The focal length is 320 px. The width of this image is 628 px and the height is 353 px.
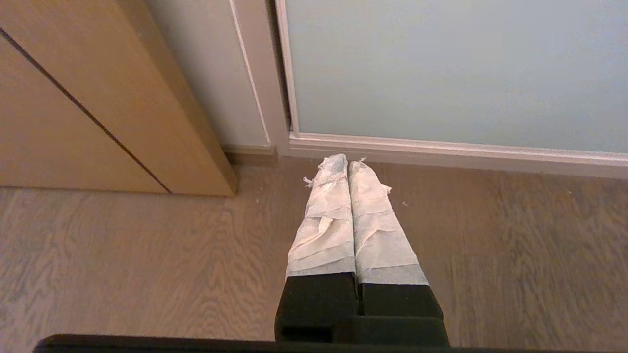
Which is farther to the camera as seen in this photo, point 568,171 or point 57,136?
point 568,171

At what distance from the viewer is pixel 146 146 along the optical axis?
1.816 ft

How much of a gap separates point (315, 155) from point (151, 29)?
1.610 feet

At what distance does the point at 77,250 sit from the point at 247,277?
40.3cm

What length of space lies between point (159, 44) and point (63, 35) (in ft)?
0.314

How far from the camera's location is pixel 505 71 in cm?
53.3

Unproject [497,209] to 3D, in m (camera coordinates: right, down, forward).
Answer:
(0.431, 0.069, 0.750)

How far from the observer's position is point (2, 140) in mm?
565

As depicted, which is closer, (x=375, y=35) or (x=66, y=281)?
(x=375, y=35)

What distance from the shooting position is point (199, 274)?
69.2cm

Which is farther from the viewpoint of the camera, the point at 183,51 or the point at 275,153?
the point at 275,153

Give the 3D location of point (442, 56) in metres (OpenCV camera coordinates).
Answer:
(0.207, -0.202, 0.515)

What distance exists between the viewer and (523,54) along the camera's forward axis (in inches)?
19.60

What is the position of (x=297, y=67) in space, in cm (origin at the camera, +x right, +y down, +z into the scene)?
(-3.2, -19.9, 56.0)

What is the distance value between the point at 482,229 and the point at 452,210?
3.03 inches

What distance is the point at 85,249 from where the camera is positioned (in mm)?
721

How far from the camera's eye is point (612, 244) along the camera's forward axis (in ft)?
2.338

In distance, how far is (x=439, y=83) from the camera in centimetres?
57.0

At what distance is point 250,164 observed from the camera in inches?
31.71

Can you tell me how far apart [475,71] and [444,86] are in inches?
2.18

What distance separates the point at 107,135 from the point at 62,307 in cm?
42.2
